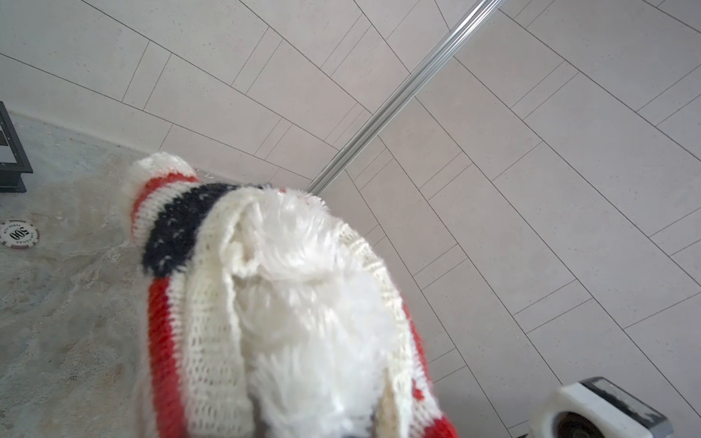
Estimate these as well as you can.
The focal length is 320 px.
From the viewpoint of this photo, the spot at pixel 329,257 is 8.7 centimetres away.
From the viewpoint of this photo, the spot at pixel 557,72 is 71.3 centimetres away.
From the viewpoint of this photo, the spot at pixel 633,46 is 65.9 centimetres away.
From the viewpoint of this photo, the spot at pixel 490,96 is 77.3 centimetres away.
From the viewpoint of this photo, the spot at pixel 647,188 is 61.9 centimetres away.
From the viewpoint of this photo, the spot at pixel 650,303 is 59.6 centimetres away.
